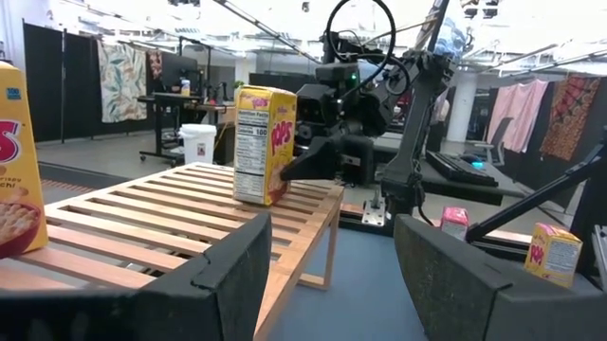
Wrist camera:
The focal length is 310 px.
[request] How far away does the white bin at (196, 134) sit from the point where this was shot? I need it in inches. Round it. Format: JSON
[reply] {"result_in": 147}
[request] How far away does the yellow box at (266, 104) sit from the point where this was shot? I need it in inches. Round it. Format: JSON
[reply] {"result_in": 12}
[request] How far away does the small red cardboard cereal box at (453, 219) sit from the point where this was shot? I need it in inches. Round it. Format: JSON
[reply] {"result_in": 20}
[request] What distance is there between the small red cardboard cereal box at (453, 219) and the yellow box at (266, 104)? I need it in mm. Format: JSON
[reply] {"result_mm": 375}
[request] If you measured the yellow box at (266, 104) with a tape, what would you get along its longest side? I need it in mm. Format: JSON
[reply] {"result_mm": 123}
